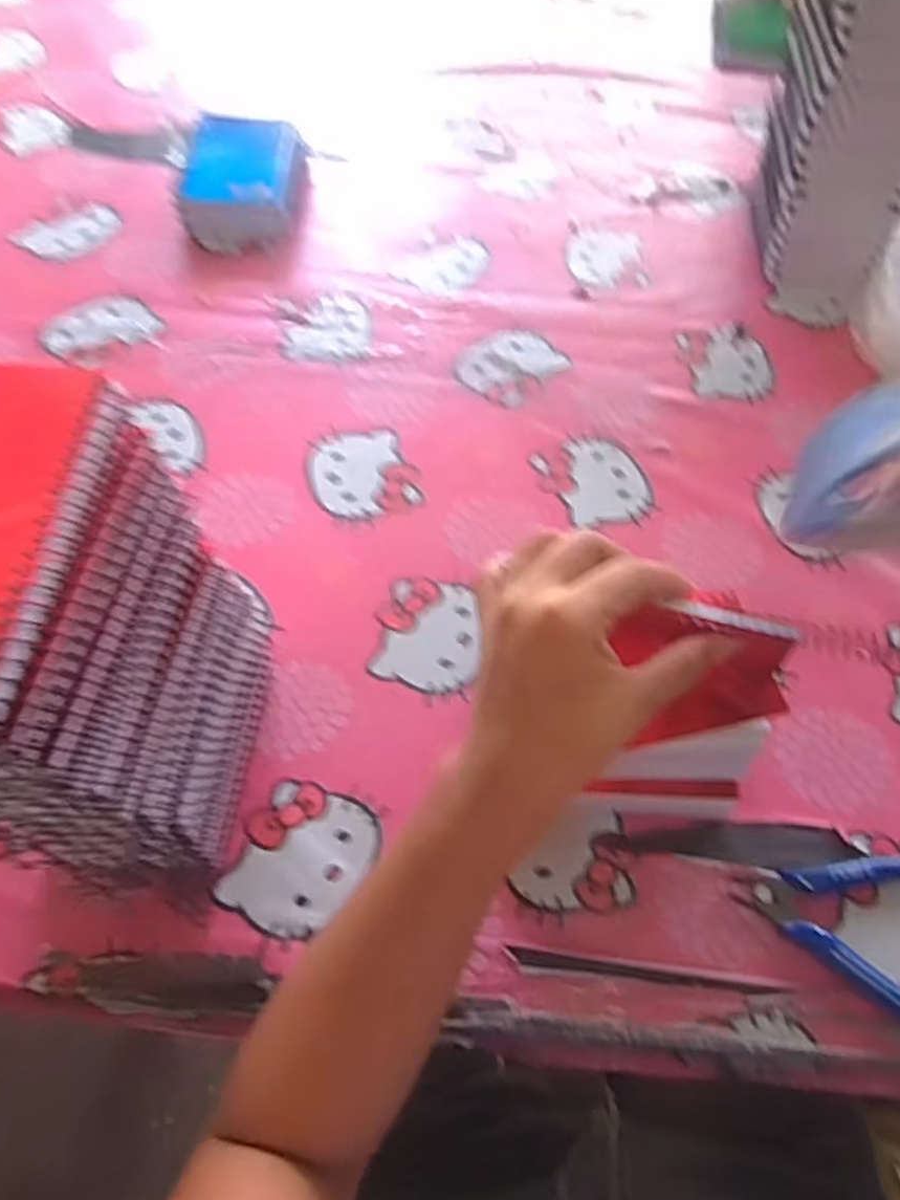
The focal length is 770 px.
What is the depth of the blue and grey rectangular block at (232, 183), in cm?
67.3
